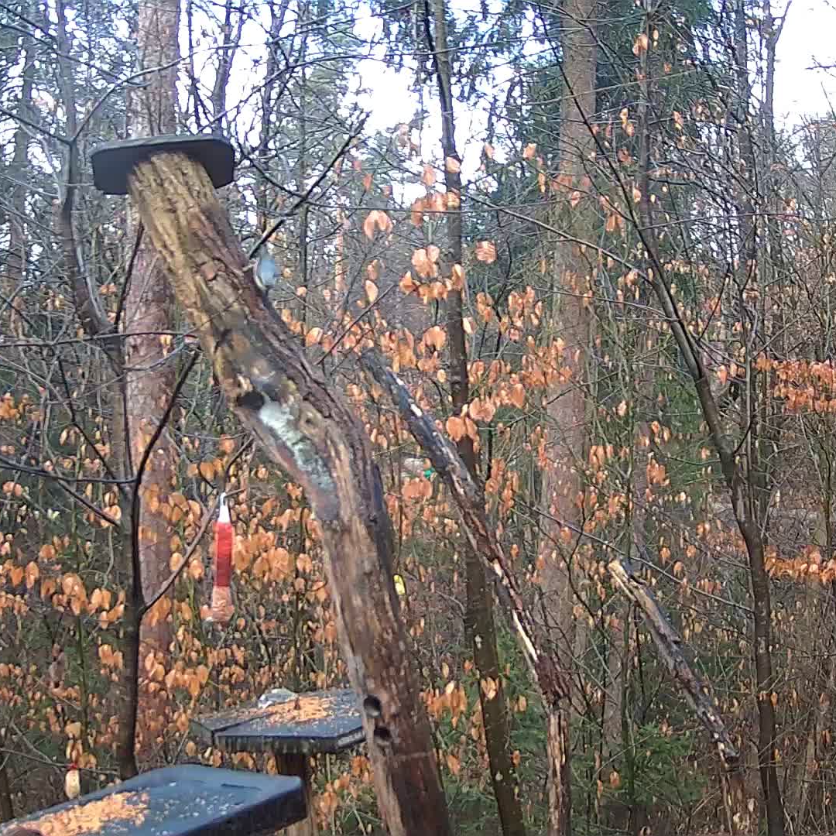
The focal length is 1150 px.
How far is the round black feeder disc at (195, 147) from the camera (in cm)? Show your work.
Endpoints: (91, 169), (236, 158)
Physical size ≈ 40.3 cm
Size in pixels = √((236 − 91)² + (169 − 158)²) = 145 px
Depth = focal length × physical size ÷ size in pixels = 1150 × 40.3 ÷ 145 = 319.6 cm
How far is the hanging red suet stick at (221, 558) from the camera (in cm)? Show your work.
Endpoints: (221, 494), (220, 622)
Physical size ≈ 35.8 cm
Size in pixels = √((221 − 220)² + (622 − 494)²) = 128 px
Depth = focal length × physical size ÷ size in pixels = 1150 × 35.8 ÷ 128 = 321.6 cm
